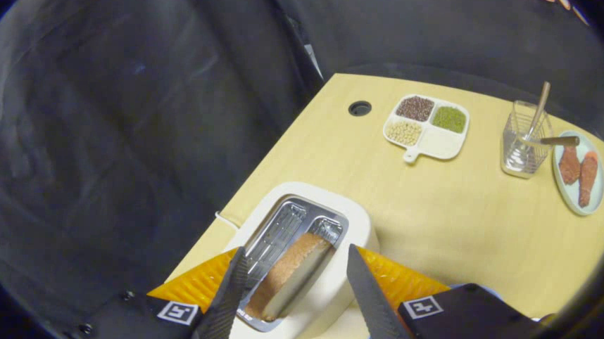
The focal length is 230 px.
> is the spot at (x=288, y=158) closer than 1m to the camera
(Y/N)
Y
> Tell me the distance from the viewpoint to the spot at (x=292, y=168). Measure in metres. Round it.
0.50m
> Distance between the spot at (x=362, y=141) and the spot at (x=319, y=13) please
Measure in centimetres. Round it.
44cm
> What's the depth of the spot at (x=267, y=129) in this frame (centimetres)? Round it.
68cm
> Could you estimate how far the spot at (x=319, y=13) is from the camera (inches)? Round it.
20in
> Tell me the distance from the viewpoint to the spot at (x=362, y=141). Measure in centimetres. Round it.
47cm
